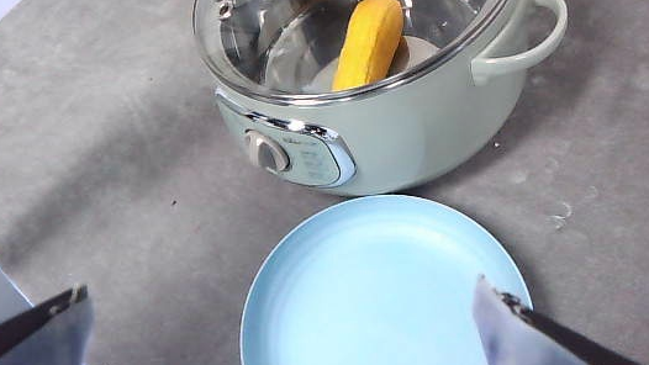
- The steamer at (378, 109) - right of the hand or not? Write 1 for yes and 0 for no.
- 1
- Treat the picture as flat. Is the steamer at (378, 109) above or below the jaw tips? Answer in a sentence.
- The steamer at (378, 109) appears above the jaw tips in the picture.
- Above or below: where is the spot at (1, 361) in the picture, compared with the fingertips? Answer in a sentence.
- In the picture, the spot at (1, 361) is below the fingertips.
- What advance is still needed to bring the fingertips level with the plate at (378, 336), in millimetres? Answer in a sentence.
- The remaining forward travel before the fingers are even with the plate at (378, 336) is 211 mm.
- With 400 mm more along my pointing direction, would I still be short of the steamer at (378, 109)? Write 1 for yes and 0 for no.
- 0
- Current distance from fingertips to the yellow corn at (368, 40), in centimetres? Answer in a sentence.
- Measured at the fingertips, my distance to the yellow corn at (368, 40) is 33 cm.
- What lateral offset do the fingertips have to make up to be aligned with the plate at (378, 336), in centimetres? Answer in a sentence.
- Lining my fingers up with the plate at (378, 336) takes a sideways move of 6 cm right.
